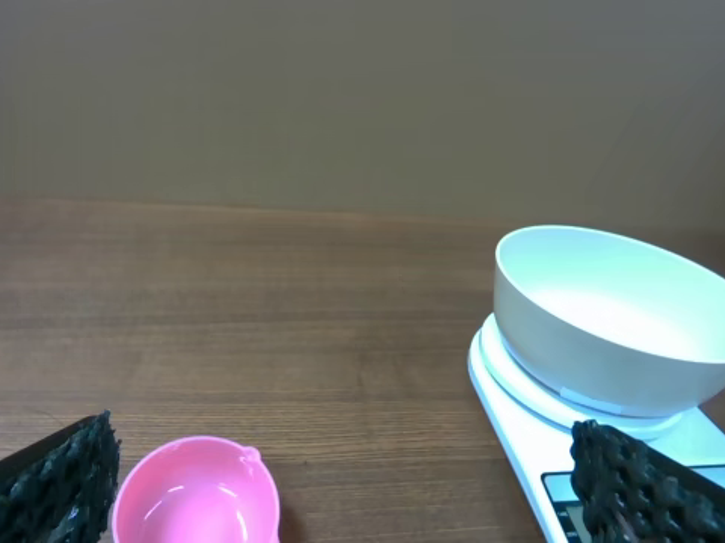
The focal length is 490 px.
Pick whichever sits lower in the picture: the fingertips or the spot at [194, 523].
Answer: The spot at [194, 523].
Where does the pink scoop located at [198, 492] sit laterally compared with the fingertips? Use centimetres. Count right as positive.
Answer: -8.1
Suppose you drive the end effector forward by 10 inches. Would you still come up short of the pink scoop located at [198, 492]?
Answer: No.
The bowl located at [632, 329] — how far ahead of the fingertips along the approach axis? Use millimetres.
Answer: 249
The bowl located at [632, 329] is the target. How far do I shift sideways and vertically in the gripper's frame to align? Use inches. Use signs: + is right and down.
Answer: (8.4, 5.2)
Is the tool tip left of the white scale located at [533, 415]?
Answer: Yes.
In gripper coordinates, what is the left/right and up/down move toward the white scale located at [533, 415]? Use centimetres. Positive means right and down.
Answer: (11.6, 15.1)
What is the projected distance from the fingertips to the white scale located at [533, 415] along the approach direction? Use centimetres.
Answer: 17.3
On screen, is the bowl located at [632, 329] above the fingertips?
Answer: Yes.
